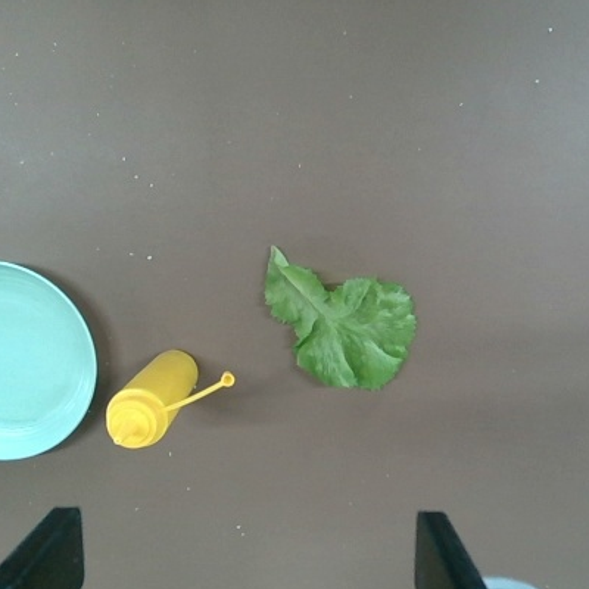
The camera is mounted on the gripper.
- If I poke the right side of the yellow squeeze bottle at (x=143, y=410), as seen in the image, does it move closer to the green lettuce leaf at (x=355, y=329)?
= no
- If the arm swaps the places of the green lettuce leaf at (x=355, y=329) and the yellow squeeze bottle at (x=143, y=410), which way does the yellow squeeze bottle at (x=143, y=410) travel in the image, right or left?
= right
